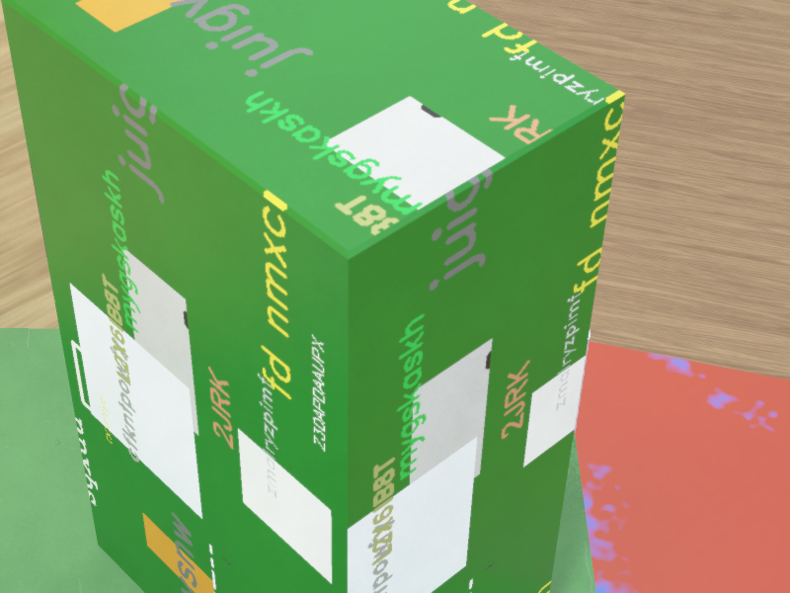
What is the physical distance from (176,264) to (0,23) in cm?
21.5

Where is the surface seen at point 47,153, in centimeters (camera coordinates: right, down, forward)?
(-6.9, -2.8, 30.6)

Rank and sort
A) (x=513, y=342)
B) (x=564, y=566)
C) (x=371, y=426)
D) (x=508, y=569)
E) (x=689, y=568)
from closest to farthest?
(x=371, y=426)
(x=513, y=342)
(x=508, y=569)
(x=564, y=566)
(x=689, y=568)

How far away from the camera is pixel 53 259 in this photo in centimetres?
33.0

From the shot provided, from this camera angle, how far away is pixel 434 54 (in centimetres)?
27.7

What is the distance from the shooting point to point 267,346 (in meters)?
0.27

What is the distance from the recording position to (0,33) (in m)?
0.47

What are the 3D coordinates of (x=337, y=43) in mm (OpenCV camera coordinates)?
(-10, -45, 278)

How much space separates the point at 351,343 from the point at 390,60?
0.06m

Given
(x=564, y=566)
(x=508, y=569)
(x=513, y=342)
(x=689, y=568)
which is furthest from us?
(x=689, y=568)

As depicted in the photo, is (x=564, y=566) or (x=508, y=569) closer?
(x=508, y=569)

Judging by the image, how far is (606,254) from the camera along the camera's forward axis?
192.3cm

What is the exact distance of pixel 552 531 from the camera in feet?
1.16

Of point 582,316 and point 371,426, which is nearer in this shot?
point 371,426

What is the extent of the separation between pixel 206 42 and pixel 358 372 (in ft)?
0.22

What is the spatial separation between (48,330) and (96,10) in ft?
0.63

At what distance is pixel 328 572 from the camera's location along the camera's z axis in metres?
0.30

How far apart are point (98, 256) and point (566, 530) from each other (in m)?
0.16

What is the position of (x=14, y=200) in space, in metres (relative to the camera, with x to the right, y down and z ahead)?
(-0.126, -0.032, 0.512)

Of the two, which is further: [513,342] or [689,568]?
[689,568]

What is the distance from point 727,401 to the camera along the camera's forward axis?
0.78m

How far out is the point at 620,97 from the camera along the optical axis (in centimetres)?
27.0

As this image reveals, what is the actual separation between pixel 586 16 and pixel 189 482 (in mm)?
2059
